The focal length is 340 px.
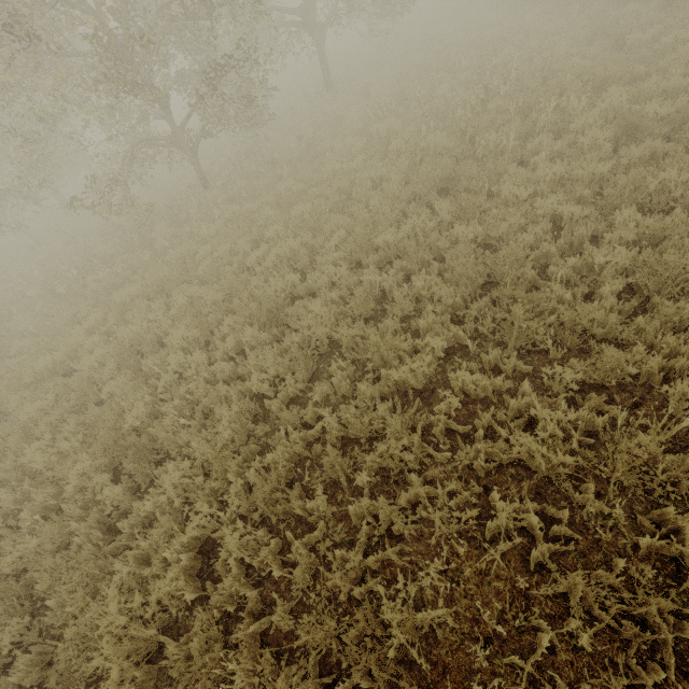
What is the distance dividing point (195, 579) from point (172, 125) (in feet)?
41.1

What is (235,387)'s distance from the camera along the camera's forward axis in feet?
18.6

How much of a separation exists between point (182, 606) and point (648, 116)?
10505mm

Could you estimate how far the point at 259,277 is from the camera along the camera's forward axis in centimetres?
729

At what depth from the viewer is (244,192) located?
10.6 m

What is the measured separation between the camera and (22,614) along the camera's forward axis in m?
4.36

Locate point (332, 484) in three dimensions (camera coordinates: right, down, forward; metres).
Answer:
(-0.15, 1.74, 4.27)

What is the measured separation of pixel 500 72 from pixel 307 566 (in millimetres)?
13809

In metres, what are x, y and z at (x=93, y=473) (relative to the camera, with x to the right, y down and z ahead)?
(-3.85, 1.97, 5.27)

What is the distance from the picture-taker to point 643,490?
324 cm

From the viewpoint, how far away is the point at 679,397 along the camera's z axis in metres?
3.47

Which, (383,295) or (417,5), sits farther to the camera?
(417,5)

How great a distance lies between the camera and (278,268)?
7648 mm

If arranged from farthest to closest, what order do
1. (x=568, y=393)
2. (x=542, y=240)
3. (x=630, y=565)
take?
(x=542, y=240)
(x=568, y=393)
(x=630, y=565)

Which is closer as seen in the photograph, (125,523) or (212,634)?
(212,634)

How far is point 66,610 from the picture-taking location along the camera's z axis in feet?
13.2

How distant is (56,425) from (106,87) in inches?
318

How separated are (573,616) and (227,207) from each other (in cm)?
1161

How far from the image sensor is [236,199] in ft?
36.9

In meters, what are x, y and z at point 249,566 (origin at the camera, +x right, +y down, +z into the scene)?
(-1.10, 2.56, 3.96)

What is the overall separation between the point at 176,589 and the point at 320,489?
192cm

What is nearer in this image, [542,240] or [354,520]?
[354,520]

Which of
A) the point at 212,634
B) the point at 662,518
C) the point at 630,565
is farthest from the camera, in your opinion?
the point at 212,634
